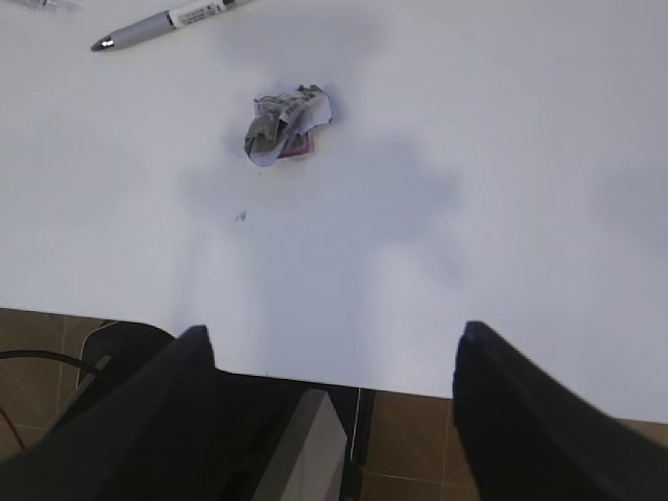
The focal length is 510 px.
Moving sideways, through which edge could the silver pen located at (163,23) leave the frame only after the longer trip: right or left?
Right.
Between saying the silver pen located at (163,23) is on the photo's right and saying it is on the photo's left, which is the mistake, the second or the first?
The first.
